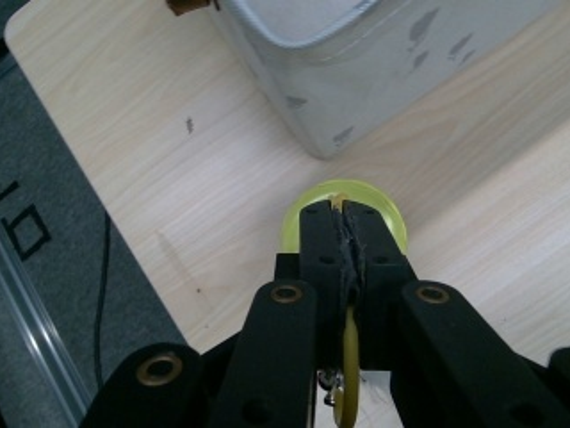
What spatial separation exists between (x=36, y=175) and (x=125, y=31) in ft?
3.06

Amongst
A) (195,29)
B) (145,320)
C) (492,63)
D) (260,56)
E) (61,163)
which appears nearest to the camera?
(260,56)

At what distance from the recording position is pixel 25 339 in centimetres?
110.0

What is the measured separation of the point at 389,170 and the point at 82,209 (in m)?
1.01

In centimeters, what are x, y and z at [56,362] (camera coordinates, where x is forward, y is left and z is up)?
(107.8, 62.4, -40.6)

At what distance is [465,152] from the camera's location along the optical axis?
0.32m

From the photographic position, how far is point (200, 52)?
371 mm

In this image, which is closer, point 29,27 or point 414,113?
point 414,113

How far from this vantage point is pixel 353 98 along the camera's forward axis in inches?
9.19

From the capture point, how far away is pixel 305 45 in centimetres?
14.7

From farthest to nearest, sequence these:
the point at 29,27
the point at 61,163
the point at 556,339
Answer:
the point at 61,163
the point at 29,27
the point at 556,339

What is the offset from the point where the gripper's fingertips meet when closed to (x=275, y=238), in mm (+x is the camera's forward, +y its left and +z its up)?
(229, 23, -14)

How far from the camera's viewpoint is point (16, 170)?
1.15 metres

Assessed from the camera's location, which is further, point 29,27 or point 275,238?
point 29,27

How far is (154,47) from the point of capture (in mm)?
382

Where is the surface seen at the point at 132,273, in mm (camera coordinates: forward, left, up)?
(1052, 406, -160)

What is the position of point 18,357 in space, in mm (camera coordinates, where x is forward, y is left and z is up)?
(1099, 737, -398)

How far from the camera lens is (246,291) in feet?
1.12

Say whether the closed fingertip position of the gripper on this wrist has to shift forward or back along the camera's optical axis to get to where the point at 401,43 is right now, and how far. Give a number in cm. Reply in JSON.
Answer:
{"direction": "forward", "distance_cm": 8.2}

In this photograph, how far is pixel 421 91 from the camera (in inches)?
11.88

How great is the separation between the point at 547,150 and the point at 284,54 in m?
0.26

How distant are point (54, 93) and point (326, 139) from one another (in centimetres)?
29.4

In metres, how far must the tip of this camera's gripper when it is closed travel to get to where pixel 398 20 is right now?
0.12

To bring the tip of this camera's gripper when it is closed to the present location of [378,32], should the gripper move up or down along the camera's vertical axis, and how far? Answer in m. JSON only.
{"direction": "up", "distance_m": 0.088}

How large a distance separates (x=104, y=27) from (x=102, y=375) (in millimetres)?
950

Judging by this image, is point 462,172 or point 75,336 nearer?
point 462,172

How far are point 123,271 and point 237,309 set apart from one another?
818 millimetres
